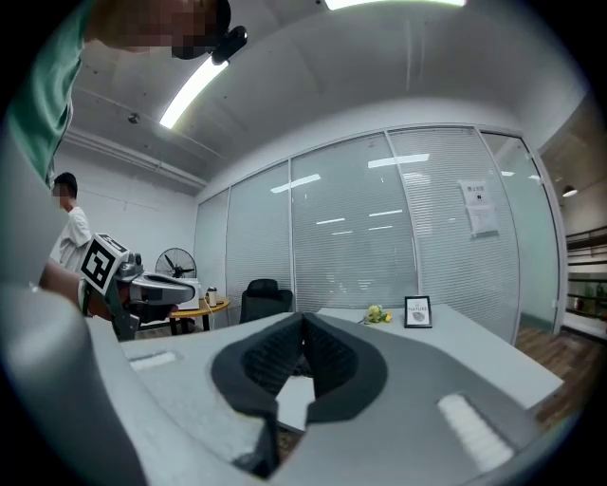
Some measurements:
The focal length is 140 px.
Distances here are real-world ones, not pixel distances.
The distance of the point at (272, 293) from the point at (282, 214) is about 0.83 meters.
From the lens, the point at (239, 152) is about 2.17 meters away.
The depth of the point at (272, 293) is 1.27 meters.
From where the picture was taken, the point at (395, 173) is about 1.08 meters away.
